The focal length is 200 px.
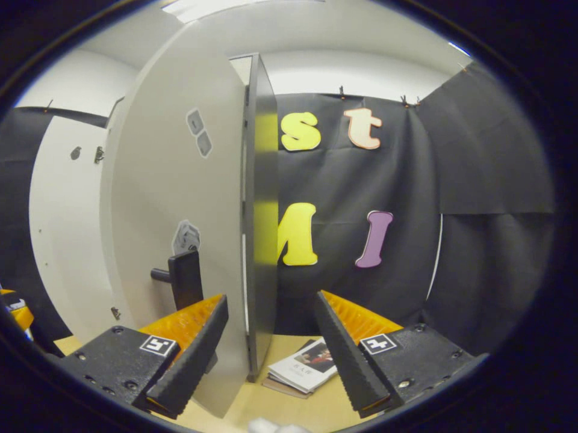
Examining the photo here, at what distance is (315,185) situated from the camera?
0.85 metres

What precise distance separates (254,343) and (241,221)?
0.31 m

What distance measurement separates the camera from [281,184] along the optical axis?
863 mm

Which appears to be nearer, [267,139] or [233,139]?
[233,139]

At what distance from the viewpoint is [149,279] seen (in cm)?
11.2

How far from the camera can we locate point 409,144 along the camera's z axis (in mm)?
777

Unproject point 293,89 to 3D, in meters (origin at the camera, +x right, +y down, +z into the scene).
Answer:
(0.053, -0.826, 0.877)

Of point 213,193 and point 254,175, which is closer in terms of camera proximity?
point 213,193

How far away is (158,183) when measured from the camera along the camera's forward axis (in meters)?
0.13

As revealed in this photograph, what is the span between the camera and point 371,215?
31.99 inches

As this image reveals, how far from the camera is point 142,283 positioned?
0.10 meters

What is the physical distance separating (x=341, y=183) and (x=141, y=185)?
0.81 metres

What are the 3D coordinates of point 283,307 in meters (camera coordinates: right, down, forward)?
(-0.017, 0.500, 0.847)

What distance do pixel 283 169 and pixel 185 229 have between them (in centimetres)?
74.7

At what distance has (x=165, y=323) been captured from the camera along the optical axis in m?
0.08

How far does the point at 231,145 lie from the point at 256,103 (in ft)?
0.46

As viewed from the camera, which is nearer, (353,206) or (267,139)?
(267,139)
